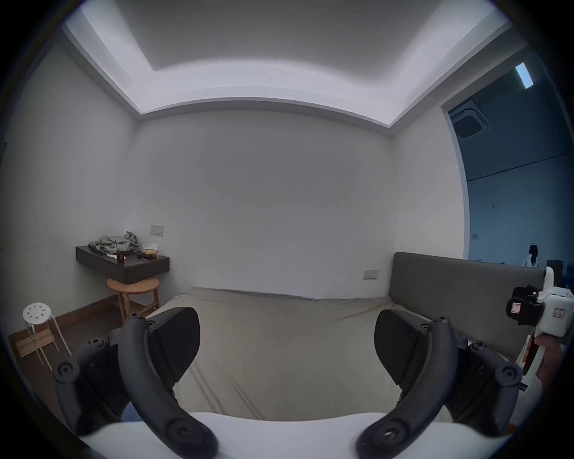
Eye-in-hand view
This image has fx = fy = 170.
<question>What depth does the camera see the point at (188, 152) at in feet?</question>
<answer>4.7 feet</answer>
<question>What depth does the camera see the point at (327, 210) at in feet?</question>
<answer>5.0 feet</answer>
<question>What depth does the camera see the point at (372, 324) at in feet?</question>
<answer>3.2 feet</answer>
<question>What depth does the camera see the point at (282, 283) at in feet?</question>
<answer>4.8 feet</answer>
